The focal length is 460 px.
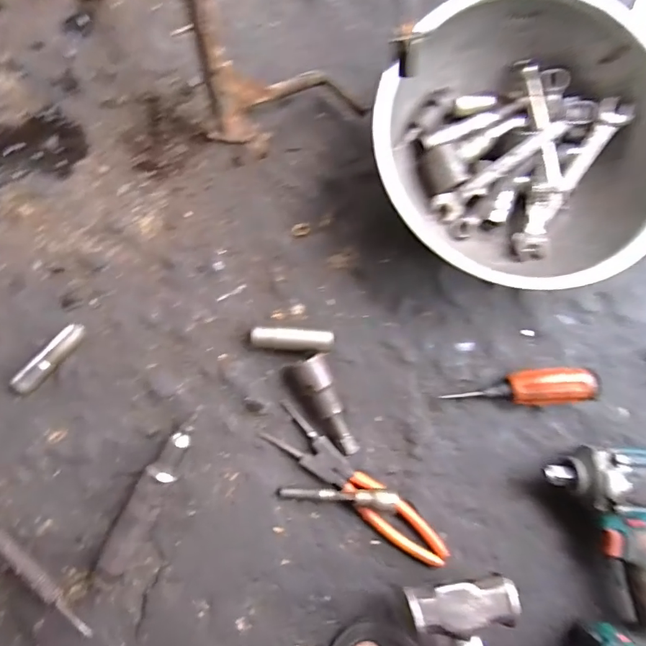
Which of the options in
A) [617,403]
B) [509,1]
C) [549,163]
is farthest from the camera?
[617,403]

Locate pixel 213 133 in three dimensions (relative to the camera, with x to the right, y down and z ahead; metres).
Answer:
(-0.111, -0.189, 0.449)

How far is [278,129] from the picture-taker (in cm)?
46.7

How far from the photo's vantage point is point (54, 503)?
1.415ft

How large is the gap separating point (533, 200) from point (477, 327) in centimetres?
13.3

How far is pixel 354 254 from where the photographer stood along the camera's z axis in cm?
47.3

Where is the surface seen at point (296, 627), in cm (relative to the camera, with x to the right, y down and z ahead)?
(-2.8, 30.5, 45.7)

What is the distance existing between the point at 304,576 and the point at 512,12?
21.89 inches

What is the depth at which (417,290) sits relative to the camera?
0.477 meters

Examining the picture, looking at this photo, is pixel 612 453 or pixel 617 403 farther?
pixel 617 403

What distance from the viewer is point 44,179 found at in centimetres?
44.7

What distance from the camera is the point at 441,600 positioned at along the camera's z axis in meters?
0.401

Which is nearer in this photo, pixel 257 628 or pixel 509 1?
pixel 509 1

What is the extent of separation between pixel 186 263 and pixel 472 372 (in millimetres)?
312

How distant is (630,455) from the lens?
1.417ft

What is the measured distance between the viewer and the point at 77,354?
441 mm

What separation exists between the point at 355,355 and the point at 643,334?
0.297m

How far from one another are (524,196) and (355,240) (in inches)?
6.65

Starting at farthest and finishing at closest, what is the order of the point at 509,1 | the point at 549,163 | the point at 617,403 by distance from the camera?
1. the point at 617,403
2. the point at 549,163
3. the point at 509,1

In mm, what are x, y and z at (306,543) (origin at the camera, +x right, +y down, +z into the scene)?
(-18, 220, 455)

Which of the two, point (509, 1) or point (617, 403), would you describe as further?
point (617, 403)

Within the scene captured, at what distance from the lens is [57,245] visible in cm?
44.5

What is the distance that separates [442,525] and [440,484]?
1.56 inches
